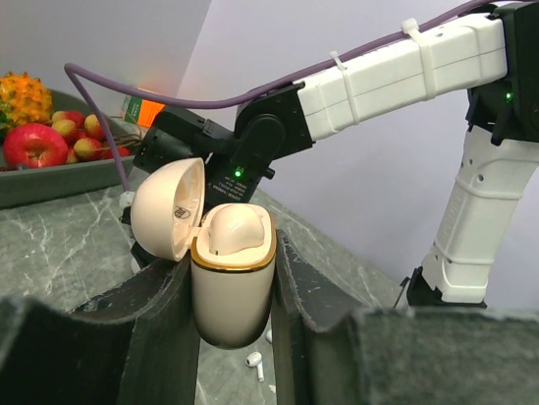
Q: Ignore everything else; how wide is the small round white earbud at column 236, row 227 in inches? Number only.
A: 0.6
